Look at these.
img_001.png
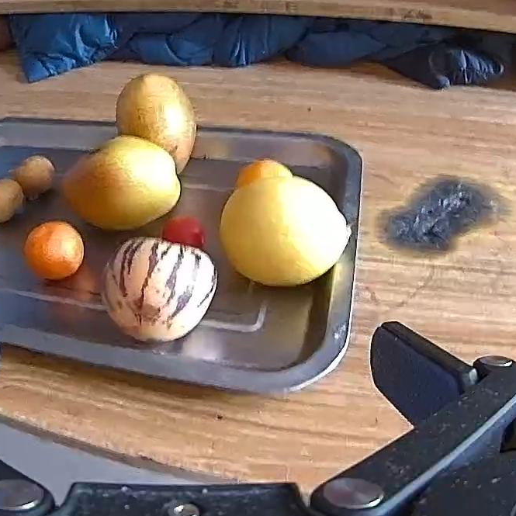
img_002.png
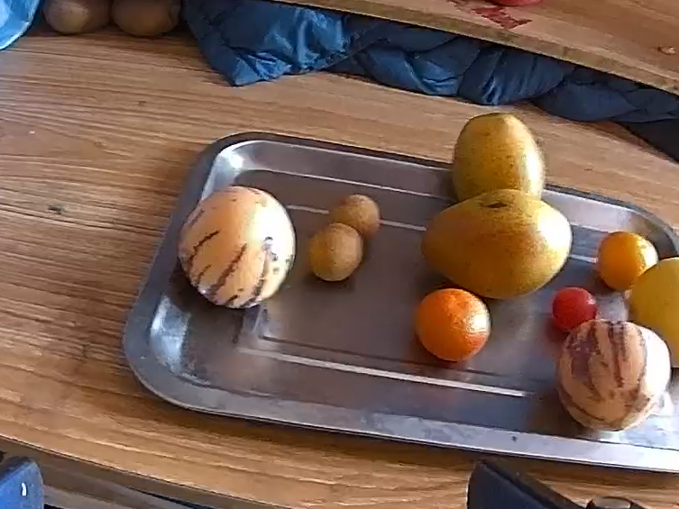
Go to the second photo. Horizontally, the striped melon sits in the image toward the left.
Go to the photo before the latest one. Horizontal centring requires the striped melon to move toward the right.
